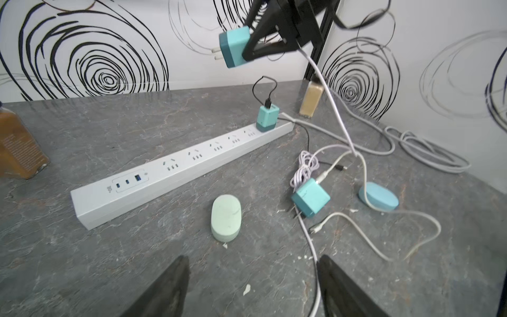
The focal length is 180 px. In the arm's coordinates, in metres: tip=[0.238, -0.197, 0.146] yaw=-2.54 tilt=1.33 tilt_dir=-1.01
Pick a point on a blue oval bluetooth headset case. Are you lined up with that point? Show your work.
Blue oval bluetooth headset case: at (379, 196)
Where the gripper would land if it went straight down: below the picture
Offset right in the picture ≈ 0.246 m
Offset up in the picture ≈ 0.157 m
Picture right, in the arm's axes = (cos(yaw), sin(yaw)) = (cos(-2.54), sin(-2.54)) = (-0.824, -0.566)
Picture up, in the arm's axes = (-sin(yaw), cos(yaw)) = (0.566, -0.824)
Move = offset right * picture right + offset up * picture up = 0.246 * (-0.824, -0.566) + 0.157 * (0.566, -0.824) = (-0.114, -0.269) m
New position = tip + move = (0.238, -0.197) + (-0.114, -0.269) = (0.124, -0.466) m
Distance to move = sqrt((-0.114)^2 + (-0.269)^2) = 0.292 m
Lined up (within 0.02 m)? 0.292 >= 0.02, so no
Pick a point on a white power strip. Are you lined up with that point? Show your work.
White power strip: at (175, 176)
Where the gripper would land if it went straight down: below the picture
Offset right in the picture ≈ -0.097 m
Offset up in the picture ≈ 0.148 m
Picture right, in the arm's axes = (cos(yaw), sin(yaw)) = (cos(-2.54), sin(-2.54)) = (-0.824, -0.566)
Picture up, in the arm's axes = (-sin(yaw), cos(yaw)) = (0.566, -0.824)
Move = offset right * picture right + offset up * picture up = -0.097 * (-0.824, -0.566) + 0.148 * (0.566, -0.824) = (0.164, -0.067) m
New position = tip + move = (0.238, -0.197) + (0.164, -0.067) = (0.402, -0.264) m
Distance to move = sqrt(0.164^2 + (-0.067)^2) = 0.177 m
Lined up (within 0.02 m)? 0.177 >= 0.02, so no
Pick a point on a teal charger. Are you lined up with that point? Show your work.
Teal charger: at (235, 50)
Where the gripper would land if it went straight down: below the picture
Offset right in the picture ≈ -0.033 m
Offset up in the picture ≈ 0.259 m
Picture right, in the arm's axes = (cos(yaw), sin(yaw)) = (cos(-2.54), sin(-2.54)) = (-0.824, -0.566)
Picture up, in the arm's axes = (-sin(yaw), cos(yaw)) = (0.566, -0.824)
Move = offset right * picture right + offset up * picture up = -0.033 * (-0.824, -0.566) + 0.259 * (0.566, -0.824) = (0.174, -0.195) m
New position = tip + move = (0.238, -0.197) + (0.174, -0.195) = (0.412, -0.392) m
Distance to move = sqrt(0.174^2 + (-0.195)^2) = 0.261 m
Lined up (within 0.02 m)? 0.261 >= 0.02, so no
